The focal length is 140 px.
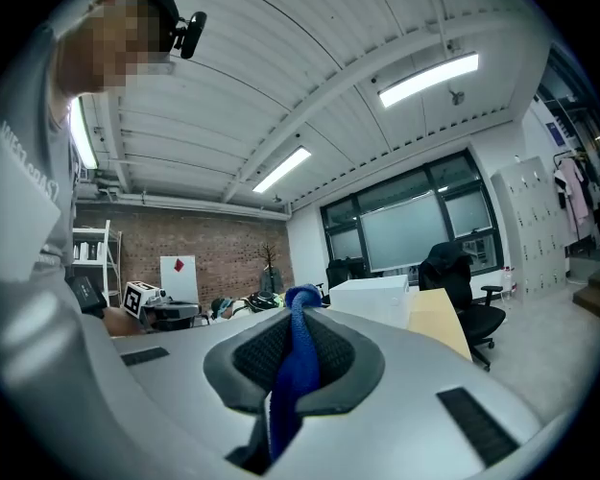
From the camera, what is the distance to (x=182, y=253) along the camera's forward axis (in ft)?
7.738

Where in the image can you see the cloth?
[292,376]

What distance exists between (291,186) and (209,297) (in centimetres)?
297.7

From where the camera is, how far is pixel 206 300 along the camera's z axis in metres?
2.493

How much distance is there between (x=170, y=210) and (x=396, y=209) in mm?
4633

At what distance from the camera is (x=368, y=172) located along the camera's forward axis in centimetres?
265.8

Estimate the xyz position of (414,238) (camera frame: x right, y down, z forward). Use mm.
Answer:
(2275, -20, 2468)

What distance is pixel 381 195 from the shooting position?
2972 mm

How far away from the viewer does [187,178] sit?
214.3cm

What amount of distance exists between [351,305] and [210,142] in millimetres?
2462

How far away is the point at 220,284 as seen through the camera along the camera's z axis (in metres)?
2.761

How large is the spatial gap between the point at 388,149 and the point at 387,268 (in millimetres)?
2398

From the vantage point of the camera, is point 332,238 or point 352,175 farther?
point 332,238

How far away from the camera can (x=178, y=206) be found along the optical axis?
222.8 centimetres

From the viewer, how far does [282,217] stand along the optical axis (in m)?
4.017

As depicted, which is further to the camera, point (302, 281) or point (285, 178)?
point (302, 281)

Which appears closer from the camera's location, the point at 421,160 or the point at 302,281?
the point at 421,160

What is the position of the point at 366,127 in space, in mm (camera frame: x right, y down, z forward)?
(985, -1663, 1713)
